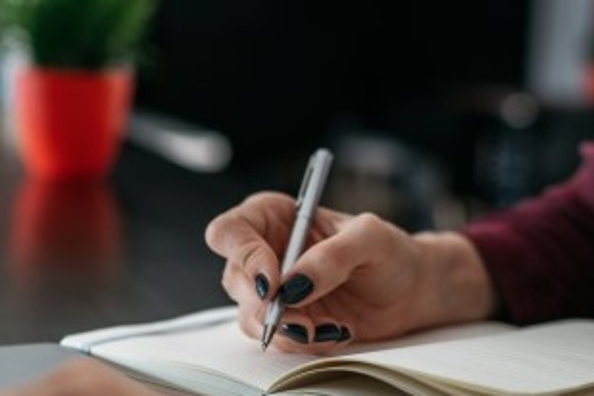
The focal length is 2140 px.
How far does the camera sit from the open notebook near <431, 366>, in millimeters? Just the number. 787
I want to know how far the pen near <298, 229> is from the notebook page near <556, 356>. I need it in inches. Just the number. 6.4
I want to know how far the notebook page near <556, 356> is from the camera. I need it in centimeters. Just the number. 83.0
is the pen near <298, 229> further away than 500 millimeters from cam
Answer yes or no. yes
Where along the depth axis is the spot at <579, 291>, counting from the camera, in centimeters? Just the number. 105.5
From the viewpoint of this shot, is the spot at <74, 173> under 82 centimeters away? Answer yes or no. no
